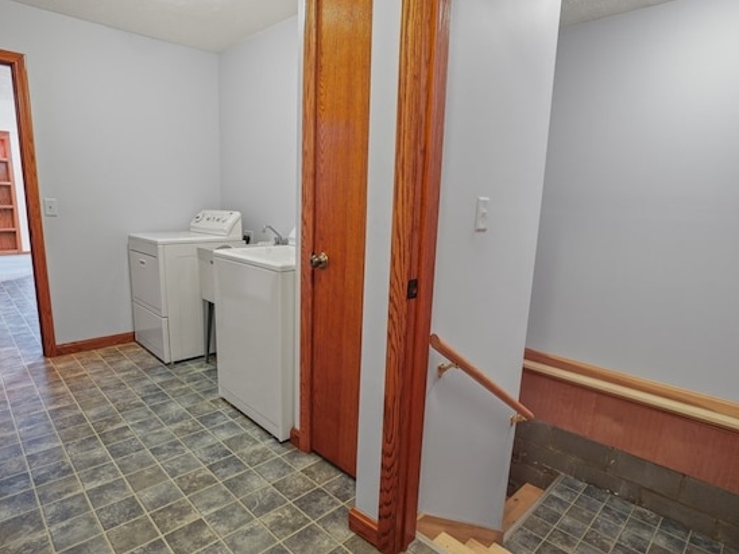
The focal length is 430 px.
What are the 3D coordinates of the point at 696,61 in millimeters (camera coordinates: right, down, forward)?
(1672, -1102, 2314)

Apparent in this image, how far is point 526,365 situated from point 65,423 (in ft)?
9.14

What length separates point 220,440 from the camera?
2135 millimetres

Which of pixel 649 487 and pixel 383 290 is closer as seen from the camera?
pixel 383 290

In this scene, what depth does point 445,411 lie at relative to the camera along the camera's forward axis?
62.7 inches

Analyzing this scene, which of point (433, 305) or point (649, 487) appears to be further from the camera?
point (649, 487)

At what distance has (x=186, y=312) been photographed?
9.98 ft

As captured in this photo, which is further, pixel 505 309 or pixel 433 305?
pixel 505 309

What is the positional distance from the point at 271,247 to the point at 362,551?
5.77 feet

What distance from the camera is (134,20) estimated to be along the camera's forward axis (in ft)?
9.60

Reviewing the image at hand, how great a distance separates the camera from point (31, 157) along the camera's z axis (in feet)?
9.26

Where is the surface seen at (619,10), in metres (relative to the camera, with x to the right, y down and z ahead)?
(1.37, -1.46, 2.47)

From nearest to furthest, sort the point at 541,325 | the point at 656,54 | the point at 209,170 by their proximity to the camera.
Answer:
1. the point at 656,54
2. the point at 541,325
3. the point at 209,170

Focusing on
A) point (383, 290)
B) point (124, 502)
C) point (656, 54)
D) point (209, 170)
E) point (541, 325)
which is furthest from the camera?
point (209, 170)

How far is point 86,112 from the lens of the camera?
9.95 ft

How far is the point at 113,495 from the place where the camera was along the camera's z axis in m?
1.67

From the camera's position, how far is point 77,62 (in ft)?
9.71

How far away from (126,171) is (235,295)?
178 centimetres

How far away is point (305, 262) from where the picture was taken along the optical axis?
6.30 ft

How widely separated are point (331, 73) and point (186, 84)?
7.52 ft

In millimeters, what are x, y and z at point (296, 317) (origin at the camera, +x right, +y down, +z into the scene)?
(-353, 195, 2026)

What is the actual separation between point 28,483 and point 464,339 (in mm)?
1900

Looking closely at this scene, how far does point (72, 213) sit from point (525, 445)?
3630mm
